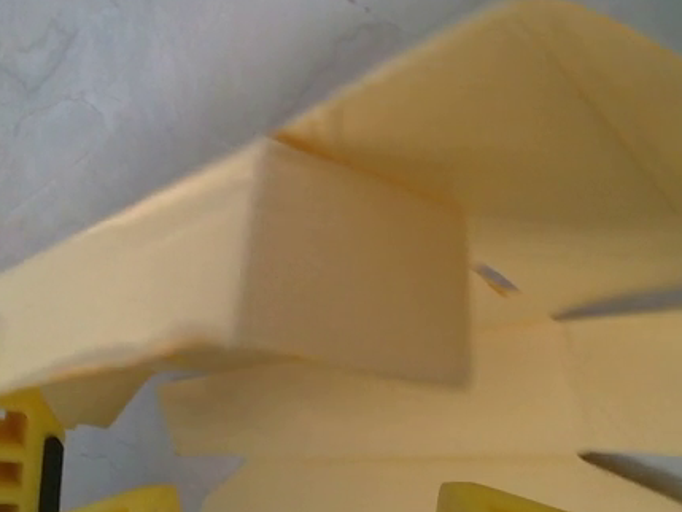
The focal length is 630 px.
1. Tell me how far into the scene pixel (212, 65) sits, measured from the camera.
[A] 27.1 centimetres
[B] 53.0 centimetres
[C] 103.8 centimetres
A
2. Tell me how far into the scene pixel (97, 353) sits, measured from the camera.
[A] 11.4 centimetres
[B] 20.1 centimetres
A
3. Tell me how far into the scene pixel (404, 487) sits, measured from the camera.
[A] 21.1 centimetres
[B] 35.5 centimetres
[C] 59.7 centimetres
A
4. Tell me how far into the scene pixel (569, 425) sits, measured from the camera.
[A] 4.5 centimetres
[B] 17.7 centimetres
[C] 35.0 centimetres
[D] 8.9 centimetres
B
